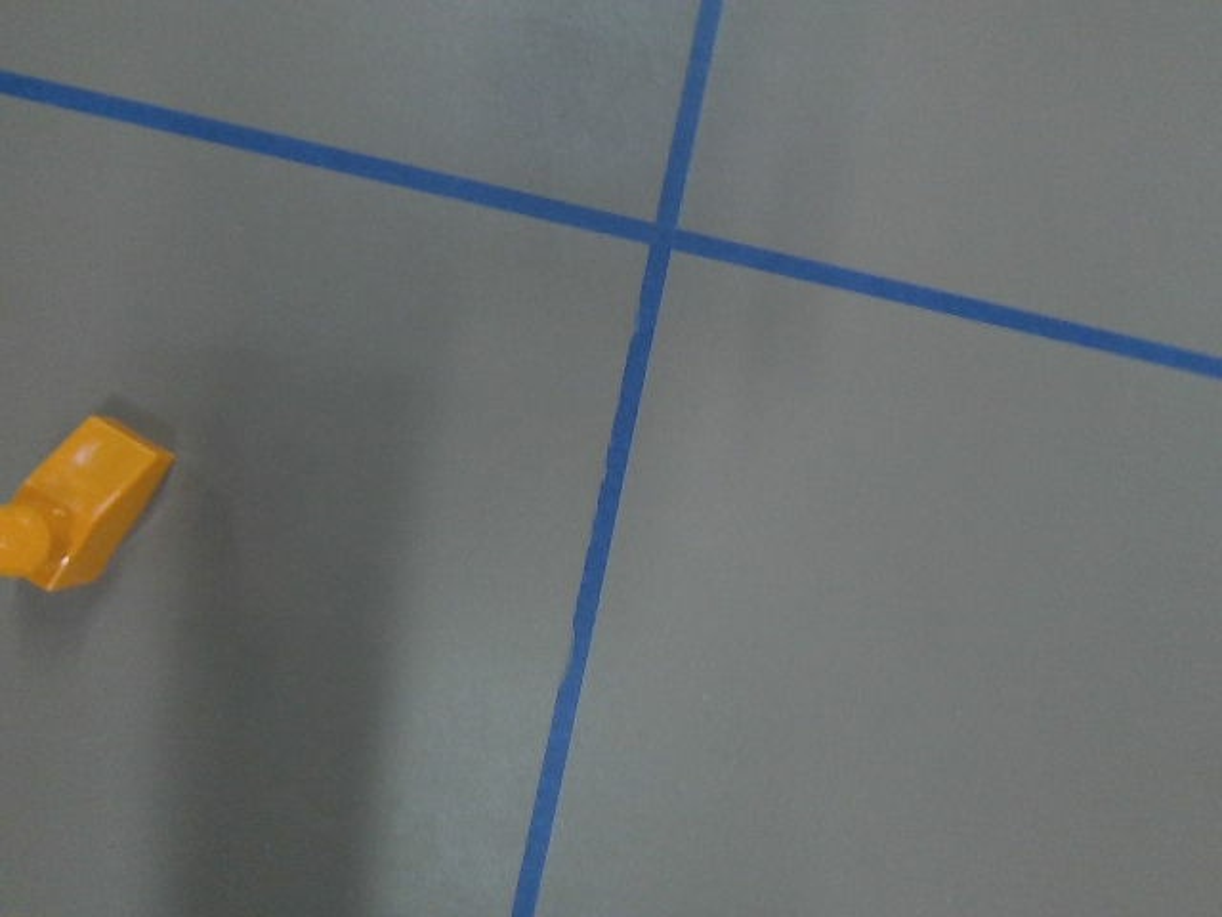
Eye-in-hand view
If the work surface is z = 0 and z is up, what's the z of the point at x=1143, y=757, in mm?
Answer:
0
